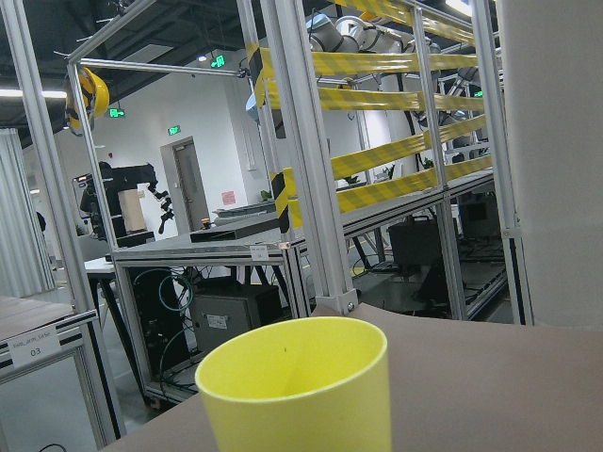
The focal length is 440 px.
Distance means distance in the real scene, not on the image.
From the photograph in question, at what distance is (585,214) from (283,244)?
79.4 centimetres

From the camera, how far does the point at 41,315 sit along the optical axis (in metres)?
0.89

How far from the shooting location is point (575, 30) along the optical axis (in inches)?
31.25

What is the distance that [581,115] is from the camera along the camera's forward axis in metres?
0.81

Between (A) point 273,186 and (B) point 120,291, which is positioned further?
(B) point 120,291

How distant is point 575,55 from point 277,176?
79.6cm

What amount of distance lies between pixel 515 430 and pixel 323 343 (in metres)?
0.13

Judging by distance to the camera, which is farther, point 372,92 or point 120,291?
point 120,291

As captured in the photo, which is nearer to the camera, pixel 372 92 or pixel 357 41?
pixel 372 92

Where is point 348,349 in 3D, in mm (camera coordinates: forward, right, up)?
(193, 21, -54)

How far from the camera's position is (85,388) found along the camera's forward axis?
85.7cm

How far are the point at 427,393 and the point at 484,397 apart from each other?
1.43 inches

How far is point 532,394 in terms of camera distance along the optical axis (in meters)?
0.27

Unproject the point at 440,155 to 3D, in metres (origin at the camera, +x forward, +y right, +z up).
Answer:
(2.194, 0.697, 0.361)

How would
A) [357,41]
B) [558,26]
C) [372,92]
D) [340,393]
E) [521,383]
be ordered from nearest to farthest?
1. [340,393]
2. [521,383]
3. [558,26]
4. [372,92]
5. [357,41]

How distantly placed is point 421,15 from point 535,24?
4.835 feet

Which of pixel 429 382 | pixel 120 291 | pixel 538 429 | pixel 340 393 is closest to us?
pixel 340 393

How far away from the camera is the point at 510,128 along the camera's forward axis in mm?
889

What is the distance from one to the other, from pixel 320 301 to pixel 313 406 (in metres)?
0.32

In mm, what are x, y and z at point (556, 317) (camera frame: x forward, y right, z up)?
(862, 503, -178)

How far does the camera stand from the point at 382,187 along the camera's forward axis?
181.8cm

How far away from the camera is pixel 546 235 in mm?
854

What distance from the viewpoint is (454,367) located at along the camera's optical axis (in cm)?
32.1
